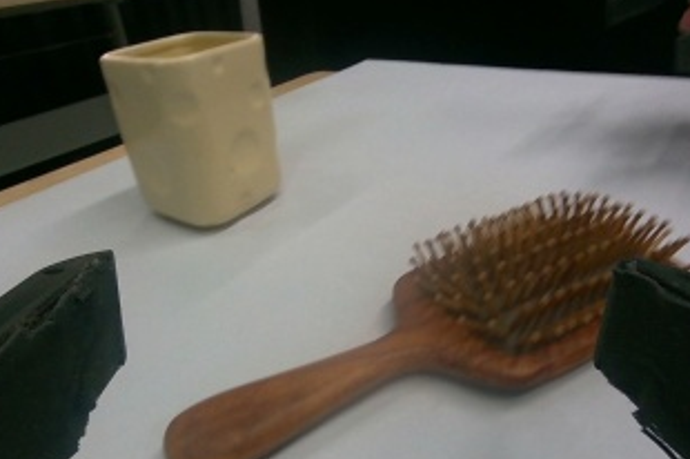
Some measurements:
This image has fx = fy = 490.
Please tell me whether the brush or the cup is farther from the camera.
the cup
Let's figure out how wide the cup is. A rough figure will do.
10cm
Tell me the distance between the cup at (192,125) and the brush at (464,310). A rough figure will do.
19cm
